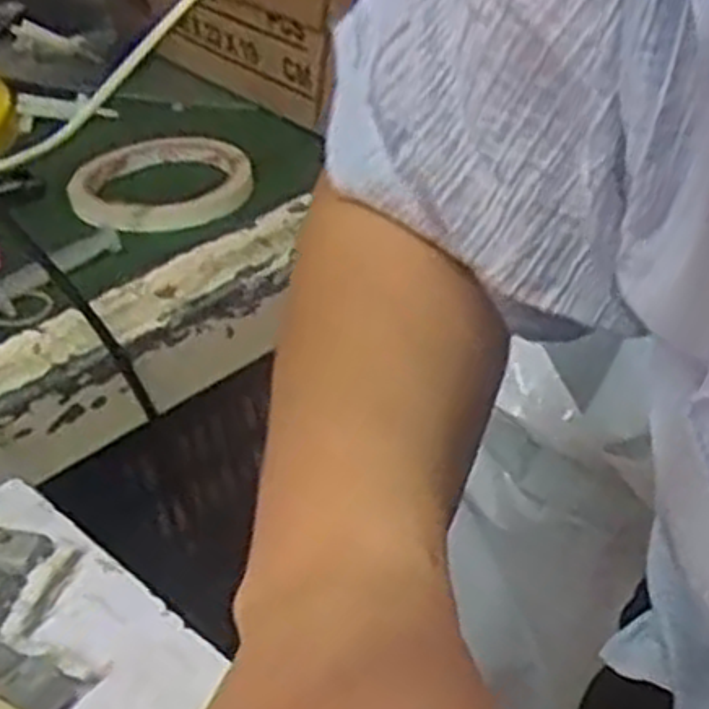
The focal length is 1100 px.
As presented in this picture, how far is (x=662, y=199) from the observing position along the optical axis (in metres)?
0.27

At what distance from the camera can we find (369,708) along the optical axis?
204 millimetres

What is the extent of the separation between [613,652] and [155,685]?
0.18 meters

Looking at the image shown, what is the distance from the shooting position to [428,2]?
1.092 ft

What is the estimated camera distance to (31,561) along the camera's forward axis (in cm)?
41.1

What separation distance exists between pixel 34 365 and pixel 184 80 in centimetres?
30.3

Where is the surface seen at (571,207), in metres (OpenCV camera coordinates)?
(0.066, -0.044, 0.335)

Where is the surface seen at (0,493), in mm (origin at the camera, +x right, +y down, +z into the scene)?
(-142, 58, 464)

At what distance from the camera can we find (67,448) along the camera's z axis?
517 mm

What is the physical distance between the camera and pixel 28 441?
50.4cm

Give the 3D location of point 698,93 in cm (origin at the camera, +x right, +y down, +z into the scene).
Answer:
(7.8, -5.8, 25.0)

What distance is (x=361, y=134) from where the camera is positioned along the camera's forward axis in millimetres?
380

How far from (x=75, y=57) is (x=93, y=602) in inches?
20.93

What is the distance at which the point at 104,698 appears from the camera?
0.37m

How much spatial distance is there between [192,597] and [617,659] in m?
0.64

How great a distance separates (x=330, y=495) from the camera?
0.28 metres
